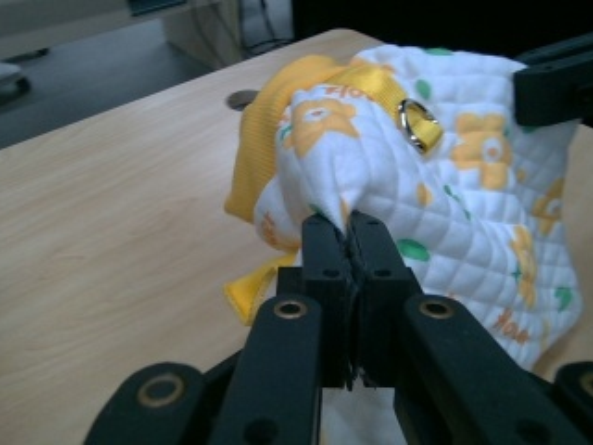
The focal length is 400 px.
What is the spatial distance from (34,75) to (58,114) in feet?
1.168

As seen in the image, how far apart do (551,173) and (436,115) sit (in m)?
0.067

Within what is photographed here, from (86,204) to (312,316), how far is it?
0.332m

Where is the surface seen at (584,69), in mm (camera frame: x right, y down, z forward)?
(106, -56, 146)

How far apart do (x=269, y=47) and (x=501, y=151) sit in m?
1.627

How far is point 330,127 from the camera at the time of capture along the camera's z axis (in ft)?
0.349

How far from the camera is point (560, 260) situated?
0.674 ft

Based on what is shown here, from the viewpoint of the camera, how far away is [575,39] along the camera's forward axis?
0.163m

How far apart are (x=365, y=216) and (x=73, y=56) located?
201.8 centimetres

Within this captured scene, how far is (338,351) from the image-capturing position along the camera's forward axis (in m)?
0.078

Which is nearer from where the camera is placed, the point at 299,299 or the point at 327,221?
the point at 299,299

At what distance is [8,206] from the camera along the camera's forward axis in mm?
341

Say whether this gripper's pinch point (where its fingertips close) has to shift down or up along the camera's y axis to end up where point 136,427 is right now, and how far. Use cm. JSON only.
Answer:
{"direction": "down", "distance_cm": 1.8}

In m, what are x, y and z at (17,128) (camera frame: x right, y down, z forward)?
(-0.939, -0.315, 1.349)

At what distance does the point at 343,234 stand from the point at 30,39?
1398 mm

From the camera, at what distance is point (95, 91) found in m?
1.516

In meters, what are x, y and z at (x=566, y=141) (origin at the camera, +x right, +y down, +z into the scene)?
(0.119, -0.036, 0.176)

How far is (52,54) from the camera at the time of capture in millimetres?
1734

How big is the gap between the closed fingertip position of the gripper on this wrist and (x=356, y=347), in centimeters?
3.7

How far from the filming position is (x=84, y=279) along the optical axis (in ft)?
0.951

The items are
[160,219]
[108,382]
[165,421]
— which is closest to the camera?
[165,421]

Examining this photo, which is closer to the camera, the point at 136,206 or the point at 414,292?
the point at 414,292

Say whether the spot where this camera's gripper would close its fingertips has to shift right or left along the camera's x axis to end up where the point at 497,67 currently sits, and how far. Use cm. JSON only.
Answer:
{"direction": "right", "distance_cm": 6.9}

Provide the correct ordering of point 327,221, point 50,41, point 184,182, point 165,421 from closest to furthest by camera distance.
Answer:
point 165,421
point 327,221
point 184,182
point 50,41

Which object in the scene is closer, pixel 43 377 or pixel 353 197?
pixel 353 197

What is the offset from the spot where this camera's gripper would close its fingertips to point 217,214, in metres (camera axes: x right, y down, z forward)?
(-0.076, -0.014, 0.223)

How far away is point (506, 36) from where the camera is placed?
0.856m
